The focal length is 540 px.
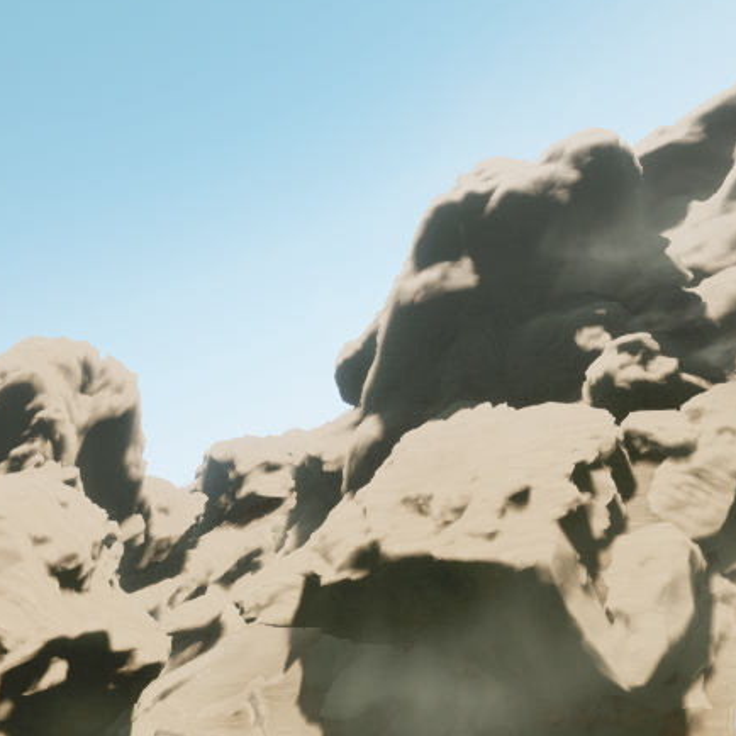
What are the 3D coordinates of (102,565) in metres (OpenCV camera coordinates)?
(-25.25, 18.88, 53.42)

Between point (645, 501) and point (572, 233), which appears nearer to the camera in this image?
point (645, 501)

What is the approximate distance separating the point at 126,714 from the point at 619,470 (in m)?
44.4

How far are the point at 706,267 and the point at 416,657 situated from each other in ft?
215

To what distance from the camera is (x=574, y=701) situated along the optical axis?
3211 cm

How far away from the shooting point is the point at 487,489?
43.3 m

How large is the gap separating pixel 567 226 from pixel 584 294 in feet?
34.3

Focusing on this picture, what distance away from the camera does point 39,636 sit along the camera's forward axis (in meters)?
39.8

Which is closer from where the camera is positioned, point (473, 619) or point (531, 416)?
point (473, 619)

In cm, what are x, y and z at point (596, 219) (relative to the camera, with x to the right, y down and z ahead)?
(3143, -2036, 7275)

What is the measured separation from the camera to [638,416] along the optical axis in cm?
4712

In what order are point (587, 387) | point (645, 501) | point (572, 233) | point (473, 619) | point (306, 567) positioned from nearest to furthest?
point (473, 619), point (645, 501), point (306, 567), point (587, 387), point (572, 233)

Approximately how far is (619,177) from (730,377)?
111ft

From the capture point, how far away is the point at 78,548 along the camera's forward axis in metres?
50.3

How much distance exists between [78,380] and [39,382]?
340 inches

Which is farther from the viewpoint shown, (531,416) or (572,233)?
(572,233)

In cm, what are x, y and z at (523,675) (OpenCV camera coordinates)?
(978, 1917, 3394)

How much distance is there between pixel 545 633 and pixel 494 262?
2125 inches

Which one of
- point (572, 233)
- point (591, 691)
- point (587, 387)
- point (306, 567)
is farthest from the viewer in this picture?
point (572, 233)

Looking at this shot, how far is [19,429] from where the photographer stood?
216 feet

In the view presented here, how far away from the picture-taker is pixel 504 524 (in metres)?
39.8

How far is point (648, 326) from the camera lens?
6387 centimetres

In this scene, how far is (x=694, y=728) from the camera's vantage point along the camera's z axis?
2881cm
